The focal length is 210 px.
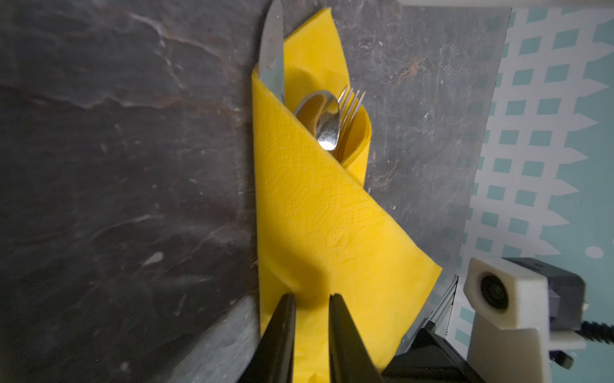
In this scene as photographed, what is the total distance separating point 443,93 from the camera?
23.7 centimetres

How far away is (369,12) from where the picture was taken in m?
0.126

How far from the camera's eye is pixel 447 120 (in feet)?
0.873

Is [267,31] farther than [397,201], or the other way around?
[397,201]

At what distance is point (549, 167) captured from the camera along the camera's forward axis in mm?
440

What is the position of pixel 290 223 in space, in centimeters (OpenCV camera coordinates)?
(-0.9, 1.5, 9.1)

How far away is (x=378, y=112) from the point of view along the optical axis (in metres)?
0.151

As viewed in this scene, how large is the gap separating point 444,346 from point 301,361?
0.124 metres

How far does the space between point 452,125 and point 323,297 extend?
0.290 m

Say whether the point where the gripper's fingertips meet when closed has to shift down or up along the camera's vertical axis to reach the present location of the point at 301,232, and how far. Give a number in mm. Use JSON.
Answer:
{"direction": "up", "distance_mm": 32}

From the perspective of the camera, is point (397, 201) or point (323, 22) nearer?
point (323, 22)

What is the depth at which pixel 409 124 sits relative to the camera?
19.2 centimetres

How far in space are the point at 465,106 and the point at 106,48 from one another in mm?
392

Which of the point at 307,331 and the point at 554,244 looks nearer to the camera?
the point at 307,331

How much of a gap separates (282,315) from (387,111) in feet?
0.473

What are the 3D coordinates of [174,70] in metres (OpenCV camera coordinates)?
(-0.042, -0.033, 0.066)

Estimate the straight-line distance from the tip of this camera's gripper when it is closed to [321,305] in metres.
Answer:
0.009

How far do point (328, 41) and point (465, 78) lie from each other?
0.930 feet

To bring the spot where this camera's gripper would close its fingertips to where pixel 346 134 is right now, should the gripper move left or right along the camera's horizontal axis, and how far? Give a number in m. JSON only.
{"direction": "right", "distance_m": 0.020}

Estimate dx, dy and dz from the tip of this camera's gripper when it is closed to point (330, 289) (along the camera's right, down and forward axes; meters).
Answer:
(0.010, -0.005, 0.007)

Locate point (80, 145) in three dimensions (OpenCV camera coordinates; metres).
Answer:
(-0.059, -0.009, 0.055)

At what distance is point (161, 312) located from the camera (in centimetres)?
7.5

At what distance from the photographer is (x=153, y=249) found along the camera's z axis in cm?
7.0

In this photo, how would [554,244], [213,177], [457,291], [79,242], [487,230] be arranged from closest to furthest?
1. [79,242]
2. [213,177]
3. [554,244]
4. [487,230]
5. [457,291]

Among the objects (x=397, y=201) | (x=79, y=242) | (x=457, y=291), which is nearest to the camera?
(x=79, y=242)

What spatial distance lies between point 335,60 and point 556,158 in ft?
1.910

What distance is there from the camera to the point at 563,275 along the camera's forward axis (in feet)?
0.390
